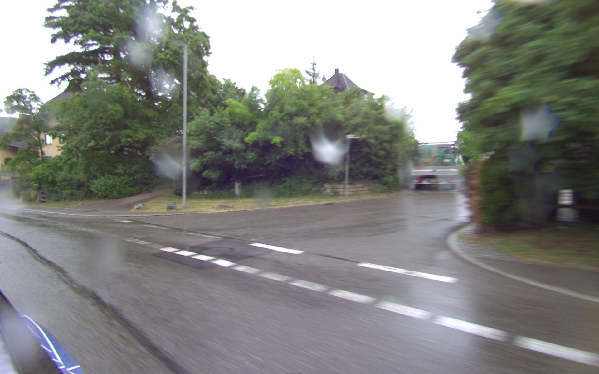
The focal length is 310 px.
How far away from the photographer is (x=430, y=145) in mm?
16297

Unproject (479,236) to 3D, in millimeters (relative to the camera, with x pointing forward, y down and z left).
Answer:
(7324, 1146, -4355)

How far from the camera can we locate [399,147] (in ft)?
48.8

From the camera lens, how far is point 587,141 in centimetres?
459

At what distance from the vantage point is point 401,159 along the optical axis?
692 inches

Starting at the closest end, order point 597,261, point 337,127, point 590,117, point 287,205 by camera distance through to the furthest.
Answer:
point 590,117 < point 597,261 < point 287,205 < point 337,127

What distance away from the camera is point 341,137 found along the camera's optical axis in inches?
611

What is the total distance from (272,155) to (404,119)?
6.99 m

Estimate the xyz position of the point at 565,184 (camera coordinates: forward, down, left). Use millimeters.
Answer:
(5551, -29, -4832)

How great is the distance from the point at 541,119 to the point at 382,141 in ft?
34.5

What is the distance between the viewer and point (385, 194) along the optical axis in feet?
50.4

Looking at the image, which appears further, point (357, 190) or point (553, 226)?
point (357, 190)

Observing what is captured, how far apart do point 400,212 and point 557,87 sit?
295 inches

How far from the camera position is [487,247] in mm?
6414

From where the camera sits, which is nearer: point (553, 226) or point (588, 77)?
point (588, 77)

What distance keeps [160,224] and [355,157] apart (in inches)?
375

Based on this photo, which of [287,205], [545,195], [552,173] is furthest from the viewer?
[287,205]

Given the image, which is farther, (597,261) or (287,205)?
(287,205)

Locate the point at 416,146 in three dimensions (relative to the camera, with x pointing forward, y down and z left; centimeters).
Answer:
(1750, -216, -685)

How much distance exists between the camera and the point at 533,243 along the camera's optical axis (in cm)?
616

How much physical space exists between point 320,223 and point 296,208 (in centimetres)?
366

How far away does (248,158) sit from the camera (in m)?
16.7

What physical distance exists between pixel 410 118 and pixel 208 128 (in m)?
10.7
